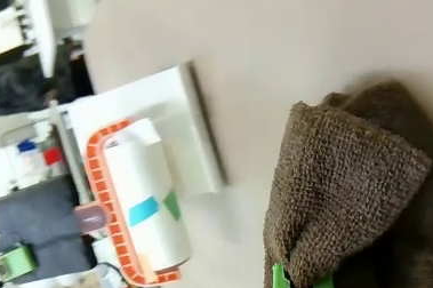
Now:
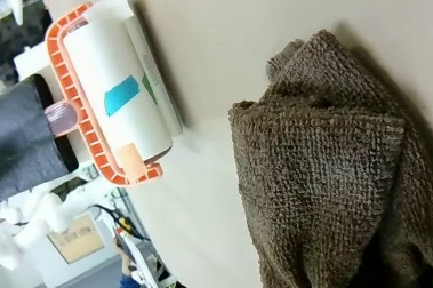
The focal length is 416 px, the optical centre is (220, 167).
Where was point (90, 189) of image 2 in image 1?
[101, 246]
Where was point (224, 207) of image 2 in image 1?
[255, 261]
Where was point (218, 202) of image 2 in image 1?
[250, 257]
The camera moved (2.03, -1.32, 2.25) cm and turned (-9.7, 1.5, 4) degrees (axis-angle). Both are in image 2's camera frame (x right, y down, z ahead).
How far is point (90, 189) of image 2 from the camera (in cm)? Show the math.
Same point in image 1: (101, 246)
Lens distortion: too large to triangulate
Depth ~ 200.7 cm
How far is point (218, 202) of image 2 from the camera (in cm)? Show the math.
Same point in image 1: (250, 257)
Lens distortion: small
With the camera's turn undone = (250, 257) rotated by (9.7, -1.5, -4) degrees = (242, 183)
Disparity in x = 242 - 218 = 24 px
Pixels from centre = 242 - 220 = 22 px
Depth = (focal length * move right - pixels from centre * move ahead) / disparity = (416 * 2.03 - 22 * 2.25) / 24 = (844.48 - 49.5) / 24 = 794.98 / 24 = 33.1 cm
